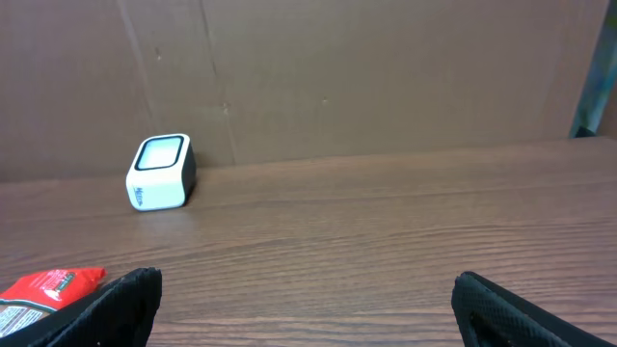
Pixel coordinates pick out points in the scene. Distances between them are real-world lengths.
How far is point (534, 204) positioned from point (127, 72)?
0.703 meters

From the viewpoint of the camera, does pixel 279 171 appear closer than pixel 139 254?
No

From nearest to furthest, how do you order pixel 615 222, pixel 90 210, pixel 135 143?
pixel 615 222
pixel 90 210
pixel 135 143

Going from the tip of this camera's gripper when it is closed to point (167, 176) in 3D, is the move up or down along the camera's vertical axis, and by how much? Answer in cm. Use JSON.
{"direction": "up", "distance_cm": 2.8}

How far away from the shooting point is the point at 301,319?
29.6cm

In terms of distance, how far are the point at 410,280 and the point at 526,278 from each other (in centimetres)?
11.6

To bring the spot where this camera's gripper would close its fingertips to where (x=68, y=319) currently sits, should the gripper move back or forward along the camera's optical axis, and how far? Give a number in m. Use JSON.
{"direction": "back", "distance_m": 0.032}

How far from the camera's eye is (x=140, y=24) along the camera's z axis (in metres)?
0.539

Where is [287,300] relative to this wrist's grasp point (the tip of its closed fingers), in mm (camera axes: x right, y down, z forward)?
(-18, 96, 224)

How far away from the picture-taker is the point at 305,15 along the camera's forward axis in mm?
531

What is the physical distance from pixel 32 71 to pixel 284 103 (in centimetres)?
47.6

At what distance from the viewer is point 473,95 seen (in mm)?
588

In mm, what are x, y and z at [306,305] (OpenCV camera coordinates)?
(0, 132, 310)

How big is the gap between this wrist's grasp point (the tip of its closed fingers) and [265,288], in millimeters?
260

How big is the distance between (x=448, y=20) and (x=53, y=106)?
75.7 cm

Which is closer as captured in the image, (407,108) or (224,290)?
(224,290)

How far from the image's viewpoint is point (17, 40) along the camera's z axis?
55.5 cm

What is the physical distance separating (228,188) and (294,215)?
0.160 meters

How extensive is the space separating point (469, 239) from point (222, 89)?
0.477 m

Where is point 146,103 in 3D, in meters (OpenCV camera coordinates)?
(-0.310, -0.133, 0.603)

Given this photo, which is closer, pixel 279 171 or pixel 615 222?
pixel 615 222

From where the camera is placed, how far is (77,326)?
0.208ft

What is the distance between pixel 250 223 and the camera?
0.453 meters

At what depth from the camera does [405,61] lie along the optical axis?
56.2 cm

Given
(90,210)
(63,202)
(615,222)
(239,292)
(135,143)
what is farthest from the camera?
(135,143)

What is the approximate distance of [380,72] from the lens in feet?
1.873

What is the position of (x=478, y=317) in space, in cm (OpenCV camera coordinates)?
(4.5, 3.8, 8.1)
